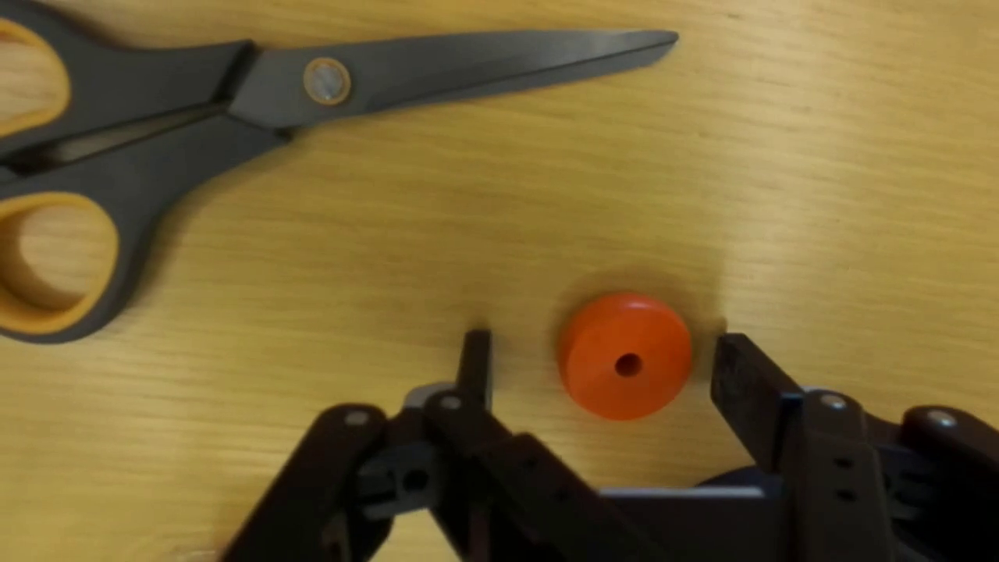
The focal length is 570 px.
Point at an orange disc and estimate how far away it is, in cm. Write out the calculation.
Position in the image: (626, 353)
Opposite edges: (558, 356), (691, 356)
Size in pixels = 691 − 558 = 133 px
Actual size ≈ 3.7 cm
Distance from the camera = focal length × actual size / size in pixels = 570 × 3.7 / 133 = 15.9 cm
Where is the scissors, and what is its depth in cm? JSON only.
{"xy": [265, 92], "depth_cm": 12.8}
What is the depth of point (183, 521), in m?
0.18
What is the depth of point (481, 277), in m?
0.16
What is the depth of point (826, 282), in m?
0.17
